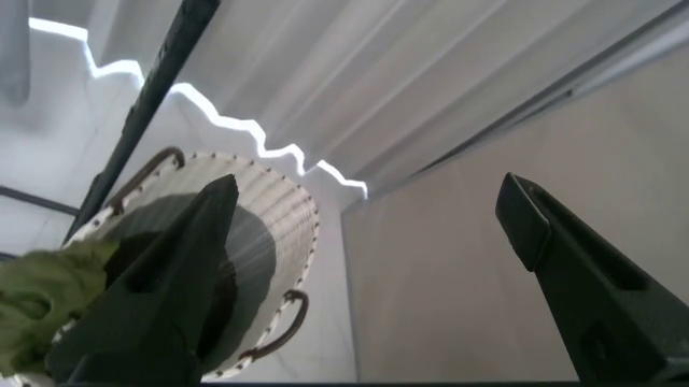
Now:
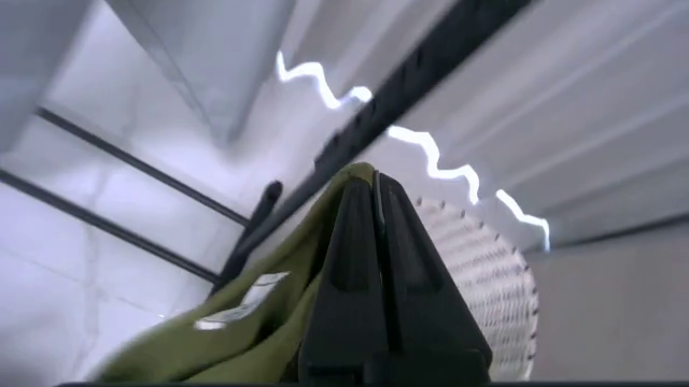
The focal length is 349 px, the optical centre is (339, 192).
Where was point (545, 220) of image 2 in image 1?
[363, 182]
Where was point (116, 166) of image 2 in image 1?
out of view
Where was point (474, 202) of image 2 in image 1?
[301, 173]
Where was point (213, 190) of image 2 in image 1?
[32, 186]
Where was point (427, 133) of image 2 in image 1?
[253, 121]
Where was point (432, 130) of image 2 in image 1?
[256, 117]
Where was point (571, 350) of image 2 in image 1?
[382, 271]
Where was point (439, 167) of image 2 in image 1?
[266, 147]
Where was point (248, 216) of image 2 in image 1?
[77, 206]
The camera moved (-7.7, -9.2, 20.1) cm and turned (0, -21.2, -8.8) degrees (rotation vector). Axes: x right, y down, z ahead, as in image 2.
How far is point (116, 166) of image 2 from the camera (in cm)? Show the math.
In image 1: out of view, so can't triangulate
Depth by eye: about 71.7 cm
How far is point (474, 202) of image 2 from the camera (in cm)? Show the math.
In image 1: (301, 173)
Lens distortion: small
With the camera's turn undone = (301, 173) rotated by (0, 21.2, 8.8) degrees = (435, 177)
Shift in x = 435 - 474 = -39 px
Pixels from centre = 435 - 339 = 96 px
Depth = (focal length * move right - pixels from centre * move ahead) / shift = (349 * (-7.7) - 96 * 20.1) / (-39) = (-2687.3 - 1929.6) / (-39) = -4616.9 / (-39) = 118.4 cm
